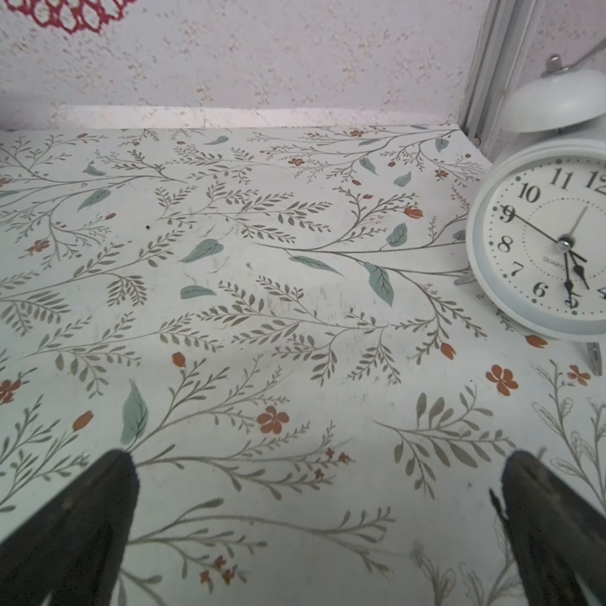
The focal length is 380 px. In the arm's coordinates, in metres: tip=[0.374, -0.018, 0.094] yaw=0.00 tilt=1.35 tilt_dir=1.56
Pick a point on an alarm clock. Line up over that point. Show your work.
Alarm clock: at (598, 213)
Going straight down, the gripper lands at: (315, 578)
Error right in the image ≈ 0.139 m
Error up in the image ≈ 0.120 m
Image right, in the arm's axes = (cos(yaw), sin(yaw)) = (cos(0.00), sin(0.00)) = (1.000, 0.000)
Image up, in the arm's axes = (-sin(yaw), cos(yaw)) = (0.000, 1.000)
Move = error right × image right + error up × image up = 0.139 × (1.000, 0.000) + 0.120 × (0.000, 1.000) = (0.139, 0.120) m
Target = tip + move = (0.374, -0.018) + (0.139, 0.120) = (0.513, 0.102) m
Distance to move = √(0.139² + 0.120²) = 0.184 m
Lined up already (within 0.02 m)? 0.184 ≥ 0.02, so no
